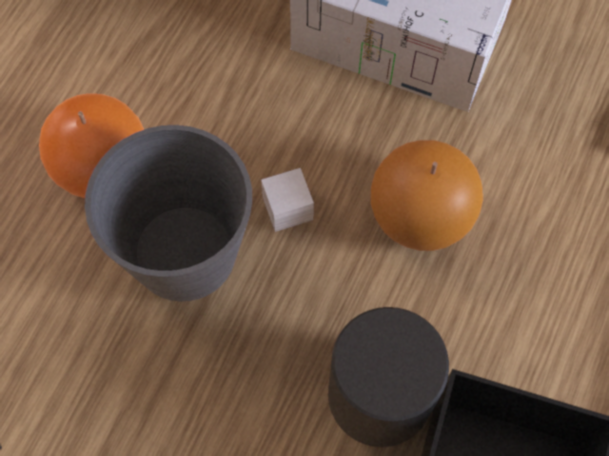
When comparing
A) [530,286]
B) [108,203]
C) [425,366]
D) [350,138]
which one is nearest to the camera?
[425,366]

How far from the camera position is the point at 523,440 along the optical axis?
542 millimetres

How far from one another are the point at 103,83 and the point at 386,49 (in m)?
0.182

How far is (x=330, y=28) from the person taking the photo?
603mm

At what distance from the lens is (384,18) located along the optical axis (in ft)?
1.890

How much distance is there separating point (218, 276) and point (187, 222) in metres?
0.057

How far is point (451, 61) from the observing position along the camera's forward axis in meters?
0.584

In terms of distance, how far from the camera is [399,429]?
0.501 metres

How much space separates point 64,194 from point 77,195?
2.7 centimetres

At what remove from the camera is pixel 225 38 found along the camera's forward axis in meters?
0.646

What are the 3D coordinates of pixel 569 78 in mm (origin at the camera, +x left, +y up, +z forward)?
(-170, 96, 636)

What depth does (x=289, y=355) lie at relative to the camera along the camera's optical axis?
56.3 cm

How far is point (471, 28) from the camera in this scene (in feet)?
1.882

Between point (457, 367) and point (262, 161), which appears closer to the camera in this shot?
point (457, 367)

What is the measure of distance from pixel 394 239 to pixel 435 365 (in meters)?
0.099

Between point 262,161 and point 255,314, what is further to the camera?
point 262,161

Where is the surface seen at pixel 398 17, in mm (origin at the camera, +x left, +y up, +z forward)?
(-54, 122, 576)
